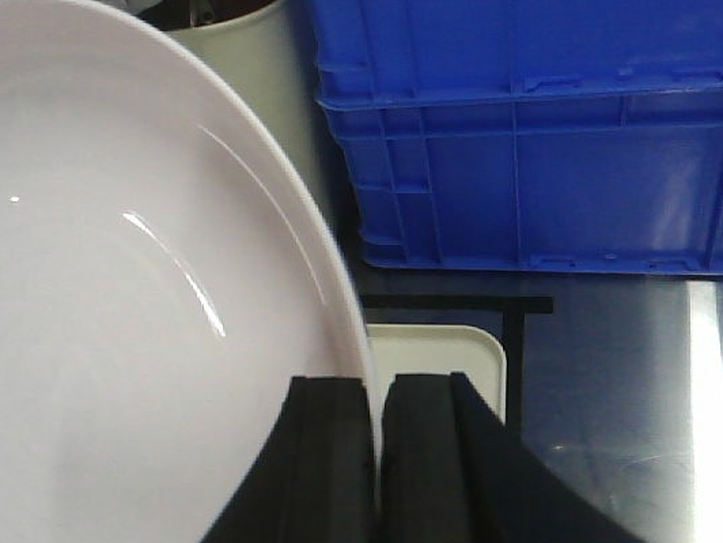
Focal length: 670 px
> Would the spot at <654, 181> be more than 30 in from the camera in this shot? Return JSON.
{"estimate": false}
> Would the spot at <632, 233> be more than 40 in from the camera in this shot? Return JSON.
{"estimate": false}
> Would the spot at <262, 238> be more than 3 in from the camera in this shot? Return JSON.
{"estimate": true}
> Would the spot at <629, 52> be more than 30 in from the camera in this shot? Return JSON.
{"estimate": false}
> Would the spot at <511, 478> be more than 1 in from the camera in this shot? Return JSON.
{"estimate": true}
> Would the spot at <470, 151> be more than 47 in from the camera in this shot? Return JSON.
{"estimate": false}
